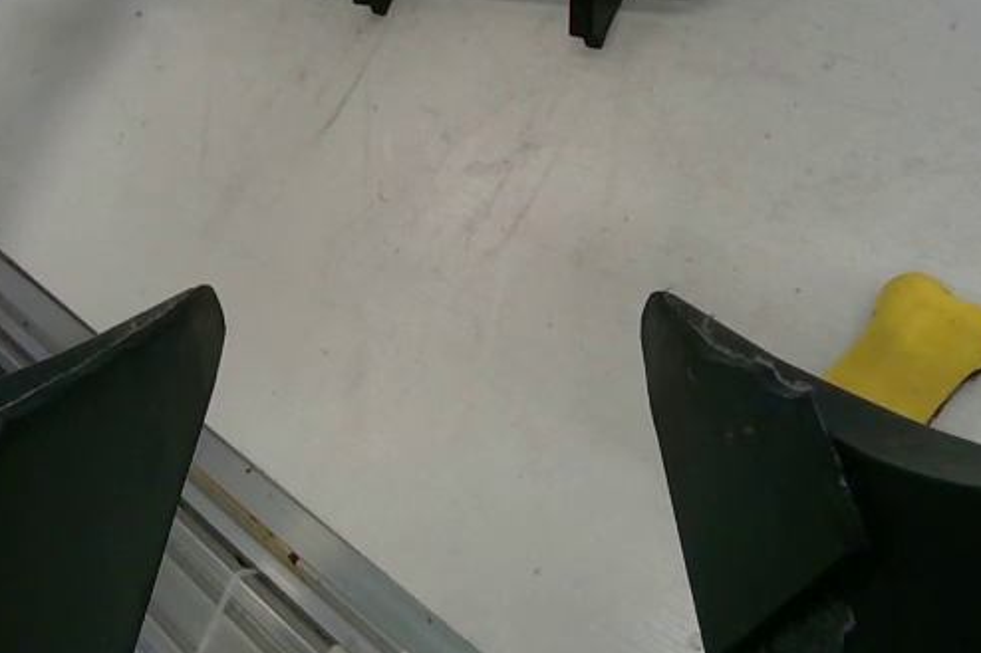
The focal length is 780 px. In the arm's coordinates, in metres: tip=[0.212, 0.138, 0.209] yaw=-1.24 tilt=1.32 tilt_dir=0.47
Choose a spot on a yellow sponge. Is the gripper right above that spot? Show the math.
Yellow sponge: at (928, 338)
Spot straight below the gripper: (684, 434)
Offset right in the picture: about 0.091 m
Offset up in the picture: about 0.024 m
Picture right, in the arm's axes = (cos(yaw), sin(yaw)) = (cos(-1.24), sin(-1.24)) = (0.325, -0.946)
Picture up, in the arm's axes = (-sin(yaw), cos(yaw)) = (0.946, 0.325)
Move = offset right * picture right + offset up * picture up = 0.091 * (0.325, -0.946) + 0.024 * (0.946, 0.325) = (0.052, -0.078) m
Goal = tip + move = (0.212, 0.138) + (0.052, -0.078) = (0.264, 0.060) m
Distance to move = sqrt(0.052^2 + (-0.078)^2) = 0.094 m
Lined up (within 0.02 m)? 0.094 >= 0.02, so no
